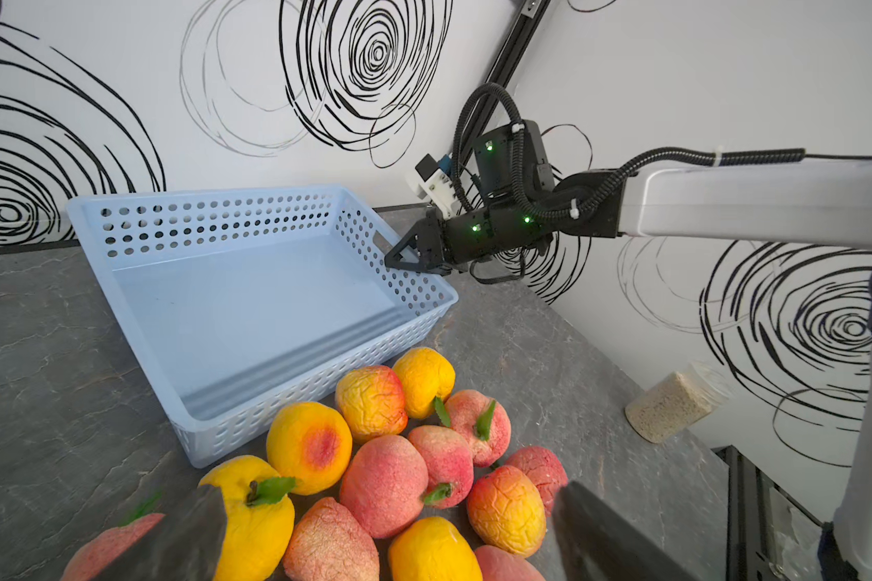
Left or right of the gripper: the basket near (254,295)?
For the basket near (254,295), it's left.
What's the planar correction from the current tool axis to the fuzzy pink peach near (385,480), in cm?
It's 0.1cm to the left and 15.2cm down.
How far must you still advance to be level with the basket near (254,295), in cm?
32.2cm along the approach axis.
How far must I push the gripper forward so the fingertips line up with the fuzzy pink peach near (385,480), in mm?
Looks like 122mm.
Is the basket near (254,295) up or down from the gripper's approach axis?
Move down.
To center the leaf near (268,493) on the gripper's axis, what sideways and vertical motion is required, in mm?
Go 79mm to the left and 122mm down.
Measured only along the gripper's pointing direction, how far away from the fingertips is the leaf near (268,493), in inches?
Looks like 3.5in.
